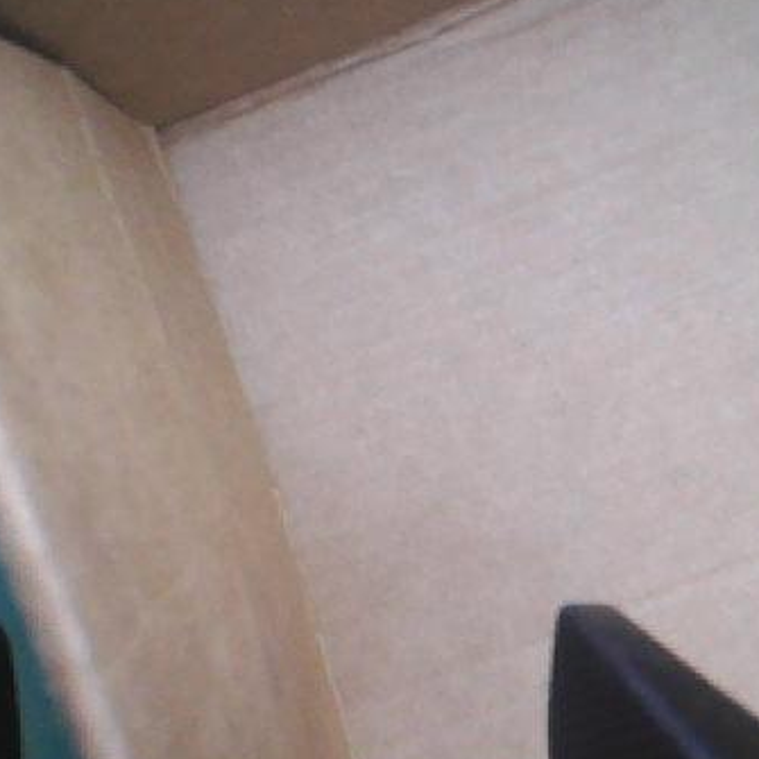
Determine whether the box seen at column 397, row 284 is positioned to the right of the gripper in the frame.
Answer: yes
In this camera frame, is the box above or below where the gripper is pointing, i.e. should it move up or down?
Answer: up
